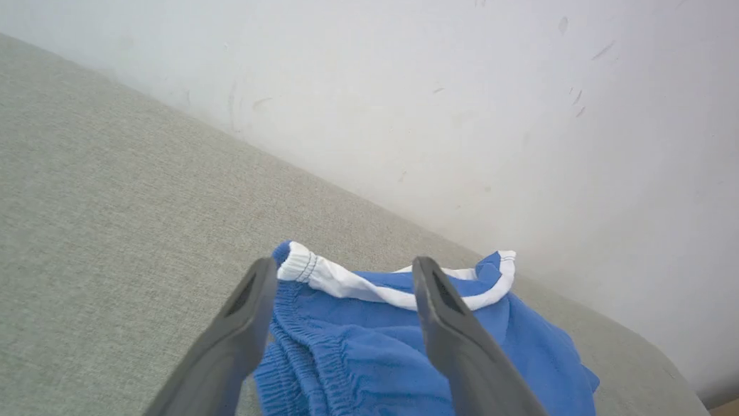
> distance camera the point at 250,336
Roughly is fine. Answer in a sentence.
From the viewpoint of this photo, the point at 250,336 is 8 cm away.
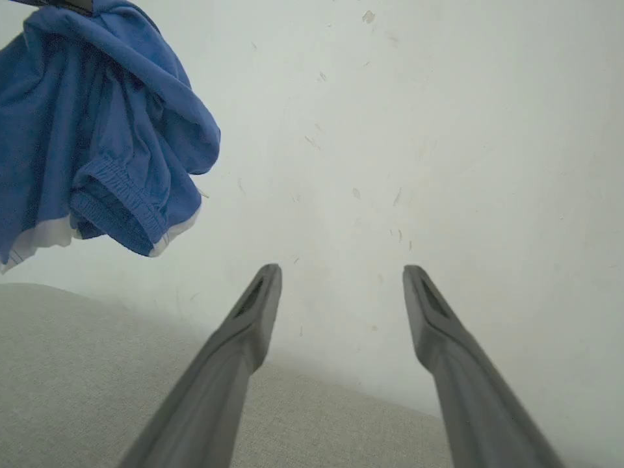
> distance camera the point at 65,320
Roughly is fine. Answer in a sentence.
From the viewpoint of this photo, the point at 65,320 is 48 cm away.
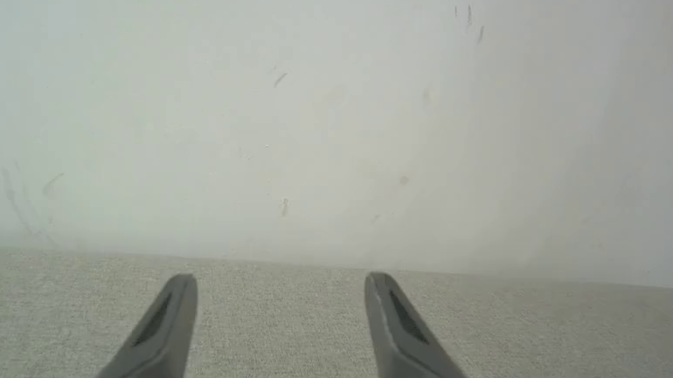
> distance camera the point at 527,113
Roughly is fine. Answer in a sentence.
From the viewpoint of this photo, the point at 527,113 is 49 cm away.
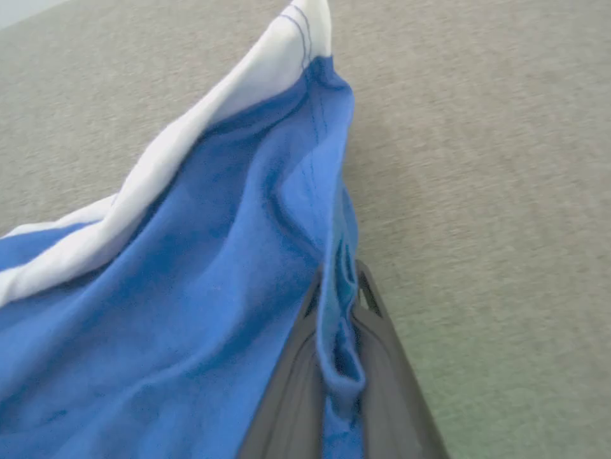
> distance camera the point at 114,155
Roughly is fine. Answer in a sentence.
From the viewpoint of this photo, the point at 114,155 is 17 cm away.
